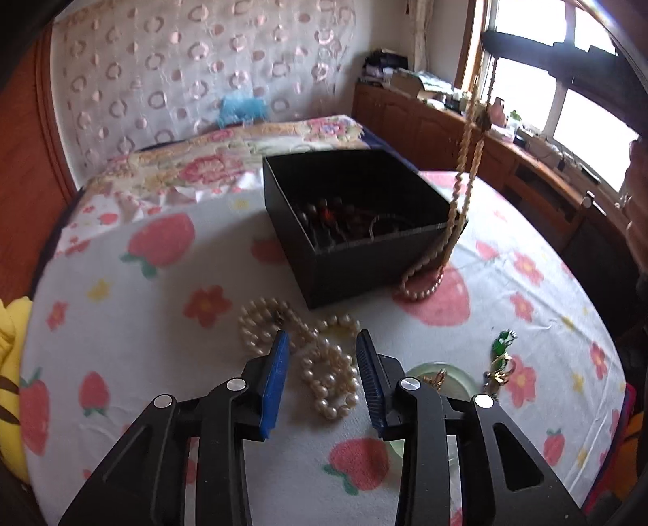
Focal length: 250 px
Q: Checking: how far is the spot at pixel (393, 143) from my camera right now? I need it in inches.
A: approximately 63.7 inches
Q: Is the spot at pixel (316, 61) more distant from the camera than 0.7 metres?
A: yes
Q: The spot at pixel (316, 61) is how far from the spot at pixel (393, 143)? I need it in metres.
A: approximately 0.916 metres
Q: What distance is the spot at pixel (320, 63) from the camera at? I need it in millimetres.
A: approximately 1427 millimetres
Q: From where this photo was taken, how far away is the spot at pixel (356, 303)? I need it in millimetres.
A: approximately 177 millimetres
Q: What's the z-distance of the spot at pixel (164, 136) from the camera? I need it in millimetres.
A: approximately 1384 millimetres
